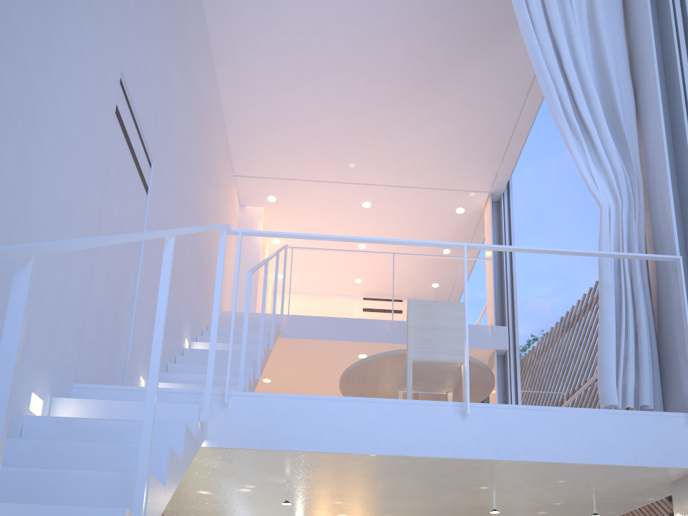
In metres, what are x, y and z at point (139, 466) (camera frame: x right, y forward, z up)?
(-0.35, 0.95, -0.33)

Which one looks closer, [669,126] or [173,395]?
[173,395]

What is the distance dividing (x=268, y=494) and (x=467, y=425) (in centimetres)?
79

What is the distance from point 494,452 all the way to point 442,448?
0.48 ft

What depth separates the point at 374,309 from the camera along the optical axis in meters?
5.50

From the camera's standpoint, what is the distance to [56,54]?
174 centimetres

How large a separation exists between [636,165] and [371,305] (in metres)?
3.40

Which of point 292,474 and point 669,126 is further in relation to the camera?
point 669,126

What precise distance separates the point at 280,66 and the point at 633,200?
2233mm

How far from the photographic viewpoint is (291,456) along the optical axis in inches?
61.4

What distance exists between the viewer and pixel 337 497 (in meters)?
1.94

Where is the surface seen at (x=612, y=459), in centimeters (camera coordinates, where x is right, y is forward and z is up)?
(74, 154, -52)

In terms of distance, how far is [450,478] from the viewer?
1698 mm

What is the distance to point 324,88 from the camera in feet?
12.9

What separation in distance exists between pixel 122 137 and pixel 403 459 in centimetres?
140

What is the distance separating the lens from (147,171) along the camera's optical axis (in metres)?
2.47

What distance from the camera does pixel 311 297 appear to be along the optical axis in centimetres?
556

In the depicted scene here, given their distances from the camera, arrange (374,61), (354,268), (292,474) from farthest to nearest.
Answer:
(354,268) > (374,61) > (292,474)

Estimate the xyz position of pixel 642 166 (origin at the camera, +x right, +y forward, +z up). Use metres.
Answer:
(1.03, 2.29, 0.29)

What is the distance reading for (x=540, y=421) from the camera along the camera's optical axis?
5.25 ft

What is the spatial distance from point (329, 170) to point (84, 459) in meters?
3.40

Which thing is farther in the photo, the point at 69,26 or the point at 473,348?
the point at 473,348

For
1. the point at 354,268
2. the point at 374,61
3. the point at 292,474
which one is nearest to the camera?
the point at 292,474
